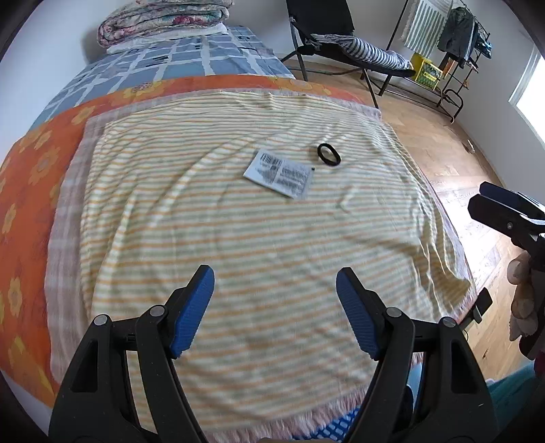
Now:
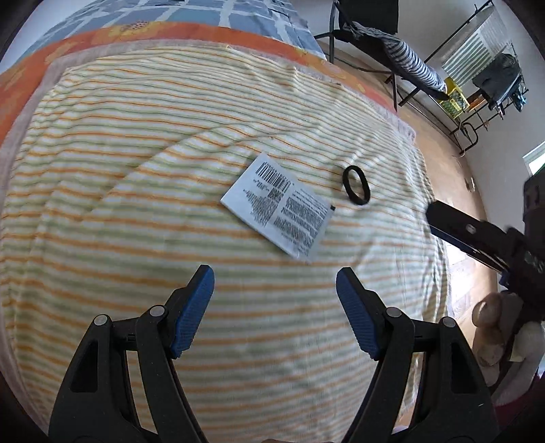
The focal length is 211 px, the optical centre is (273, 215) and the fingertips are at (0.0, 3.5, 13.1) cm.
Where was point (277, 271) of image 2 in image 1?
[284, 207]
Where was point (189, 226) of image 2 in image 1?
[228, 191]
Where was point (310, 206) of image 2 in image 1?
[297, 170]
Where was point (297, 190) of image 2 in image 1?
[287, 164]
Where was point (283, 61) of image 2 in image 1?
[261, 90]
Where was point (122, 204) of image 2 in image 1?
[185, 187]
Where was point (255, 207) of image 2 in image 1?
[264, 175]
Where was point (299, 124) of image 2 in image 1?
[281, 128]
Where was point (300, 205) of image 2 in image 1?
[291, 171]
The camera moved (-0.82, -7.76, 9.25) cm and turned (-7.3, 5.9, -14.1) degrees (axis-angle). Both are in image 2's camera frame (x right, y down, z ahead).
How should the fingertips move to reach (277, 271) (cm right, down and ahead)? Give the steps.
In image 1: (284, 207)
Lens distortion: small
Corrected for the turn = (284, 207) rotated by (7.3, -5.9, 14.1) degrees = (267, 180)
Parallax in y = 180 - 271 = -91 px
Pixels from centre = 180 - 215 = -35 px
Depth = (focal length * move down - pixels from centre * move ahead) / parallax = (211 * (-7.76) - (-35) * 9.25) / (-91) = (-1637.36 - (-323.75)) / (-91) = -1313.61 / (-91) = 14.4 cm
Right of the camera ~ 0.3 cm
Down from the camera ~ 4.0 cm
Offset = (right, down, depth) - fingertips = (0.3, 4.0, 14.4) - (0.0, 3.5, 13.1) = (0.3, 0.5, 1.3) cm
Would the fingertips close on that exact spot? maybe
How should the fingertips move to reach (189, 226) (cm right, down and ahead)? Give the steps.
In image 1: (228, 191)
Lens distortion: small
Corrected for the turn = (228, 191) rotated by (7.3, -5.9, 14.1) degrees = (214, 149)
Parallax in y = 149 - 226 = -77 px
Pixels from centre = 149 - 215 = -66 px
Depth = (focal length * move down - pixels from centre * move ahead) / parallax = (211 * (-7.76) - (-66) * 9.25) / (-77) = (-1637.36 - (-610.5)) / (-77) = -1026.86 / (-77) = 13.3 cm
Right of the camera ~ -5.7 cm
Down from the camera ~ 0.8 cm
Offset = (right, down, depth) - fingertips = (-5.7, 0.8, 13.3) - (0.0, 3.5, 13.1) = (-5.7, -2.7, 0.2) cm
Would the fingertips close on that exact spot? no
